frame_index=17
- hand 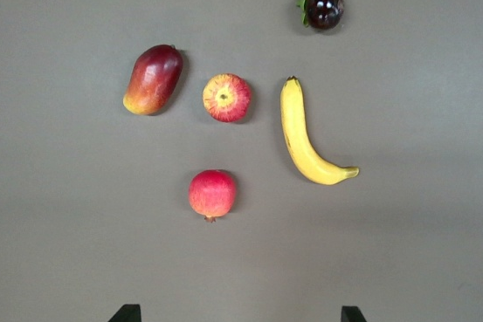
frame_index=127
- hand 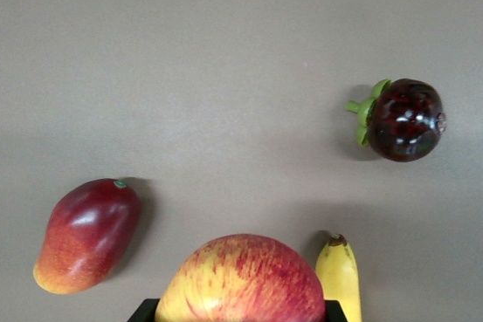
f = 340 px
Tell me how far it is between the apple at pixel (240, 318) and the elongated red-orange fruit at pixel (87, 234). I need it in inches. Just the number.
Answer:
7.8
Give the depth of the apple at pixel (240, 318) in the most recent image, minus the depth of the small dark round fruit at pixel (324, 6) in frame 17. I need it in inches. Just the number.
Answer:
-14.0
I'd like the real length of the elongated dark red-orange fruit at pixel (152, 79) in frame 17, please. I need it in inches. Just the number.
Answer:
4.5
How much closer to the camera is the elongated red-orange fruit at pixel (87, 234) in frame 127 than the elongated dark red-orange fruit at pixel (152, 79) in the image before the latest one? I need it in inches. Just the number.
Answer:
9.5
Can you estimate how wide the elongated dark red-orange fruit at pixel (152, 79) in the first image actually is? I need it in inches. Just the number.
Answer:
2.6
